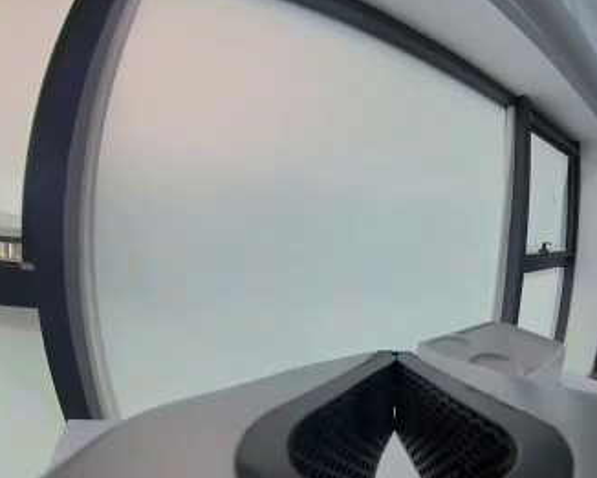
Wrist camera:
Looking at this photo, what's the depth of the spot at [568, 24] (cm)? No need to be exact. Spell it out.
Sixty centimetres
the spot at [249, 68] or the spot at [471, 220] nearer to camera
The spot at [249, 68]
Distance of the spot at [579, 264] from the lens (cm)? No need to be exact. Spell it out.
One hundred forty-two centimetres
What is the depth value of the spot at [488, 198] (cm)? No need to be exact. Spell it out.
One hundred ten centimetres
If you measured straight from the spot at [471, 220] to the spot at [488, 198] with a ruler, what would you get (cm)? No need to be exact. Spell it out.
Seventeen centimetres
